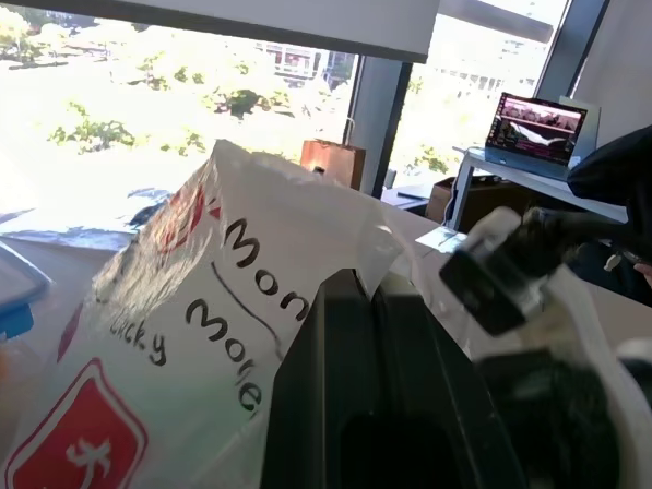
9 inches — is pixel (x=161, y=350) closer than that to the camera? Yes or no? Yes.
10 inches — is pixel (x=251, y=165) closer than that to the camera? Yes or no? Yes.
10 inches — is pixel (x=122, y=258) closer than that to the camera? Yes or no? Yes.
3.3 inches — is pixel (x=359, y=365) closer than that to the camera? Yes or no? Yes.
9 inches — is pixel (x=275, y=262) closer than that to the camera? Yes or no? Yes.
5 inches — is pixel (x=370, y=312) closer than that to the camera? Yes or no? Yes.
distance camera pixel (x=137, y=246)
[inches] 6.4 inches.
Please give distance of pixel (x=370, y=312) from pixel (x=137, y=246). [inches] 4.6 inches.
